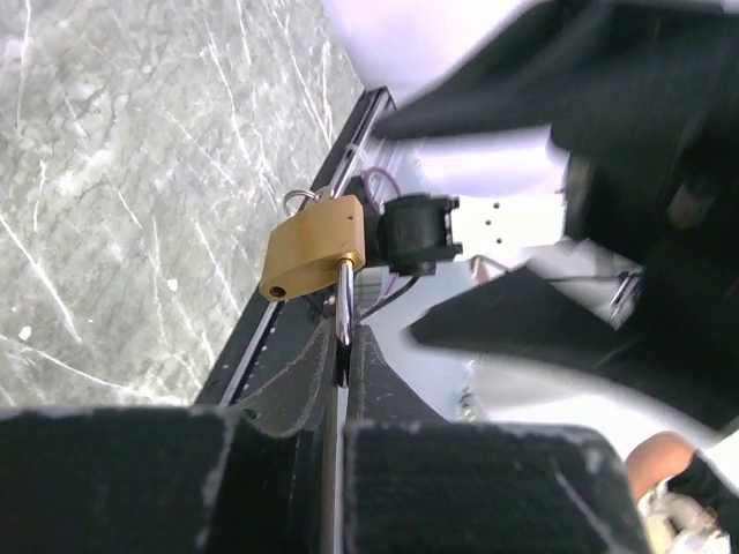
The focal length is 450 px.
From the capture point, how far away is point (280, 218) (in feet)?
1.559

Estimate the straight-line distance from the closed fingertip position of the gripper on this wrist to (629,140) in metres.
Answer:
0.114

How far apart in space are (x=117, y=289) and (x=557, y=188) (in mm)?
670

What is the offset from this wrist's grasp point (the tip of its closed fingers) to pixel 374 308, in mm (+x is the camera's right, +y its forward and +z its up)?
(15, 453, -21)

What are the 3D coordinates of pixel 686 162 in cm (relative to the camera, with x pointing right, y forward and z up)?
(10.5, 14.7, 3.9)

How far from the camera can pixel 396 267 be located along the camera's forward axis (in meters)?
0.490

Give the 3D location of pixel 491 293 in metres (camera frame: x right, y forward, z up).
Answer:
(0.055, 0.202, -0.006)

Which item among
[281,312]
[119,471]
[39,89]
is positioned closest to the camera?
[119,471]

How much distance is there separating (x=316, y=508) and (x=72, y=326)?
11.51 inches

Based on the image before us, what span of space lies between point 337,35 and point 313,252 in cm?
55.9

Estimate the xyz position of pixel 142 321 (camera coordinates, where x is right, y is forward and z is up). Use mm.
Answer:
(-168, 336, -31)

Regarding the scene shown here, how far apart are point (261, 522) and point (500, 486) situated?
30 millimetres

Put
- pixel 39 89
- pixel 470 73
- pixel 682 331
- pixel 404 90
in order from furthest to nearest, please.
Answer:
pixel 404 90
pixel 39 89
pixel 682 331
pixel 470 73

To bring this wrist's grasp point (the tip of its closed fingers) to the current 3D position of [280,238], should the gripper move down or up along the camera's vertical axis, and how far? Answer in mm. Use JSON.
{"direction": "up", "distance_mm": 32}

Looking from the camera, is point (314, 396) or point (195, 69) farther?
point (195, 69)

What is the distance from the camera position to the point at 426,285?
77.0 centimetres

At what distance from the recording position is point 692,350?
0.537 feet

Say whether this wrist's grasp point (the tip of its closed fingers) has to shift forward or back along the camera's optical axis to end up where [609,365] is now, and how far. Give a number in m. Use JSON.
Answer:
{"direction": "forward", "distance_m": 0.020}

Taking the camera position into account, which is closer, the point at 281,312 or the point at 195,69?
the point at 195,69

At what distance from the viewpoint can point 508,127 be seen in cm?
12.2

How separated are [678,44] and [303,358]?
12.9cm

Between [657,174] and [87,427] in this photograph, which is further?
[657,174]

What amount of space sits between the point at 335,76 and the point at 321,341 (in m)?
0.545

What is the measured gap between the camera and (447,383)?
82.4 cm

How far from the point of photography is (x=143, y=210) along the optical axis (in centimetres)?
34.3

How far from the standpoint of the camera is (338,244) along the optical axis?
143mm

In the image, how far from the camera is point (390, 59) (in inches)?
25.97
